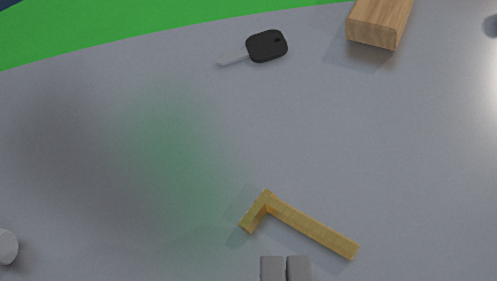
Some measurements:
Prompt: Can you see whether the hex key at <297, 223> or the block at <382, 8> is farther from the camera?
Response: Probably the block.

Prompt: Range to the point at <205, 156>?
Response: About 0.181 metres.

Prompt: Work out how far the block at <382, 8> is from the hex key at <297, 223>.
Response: About 0.126 metres, straight-line.

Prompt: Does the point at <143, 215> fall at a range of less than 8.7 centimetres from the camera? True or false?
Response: false

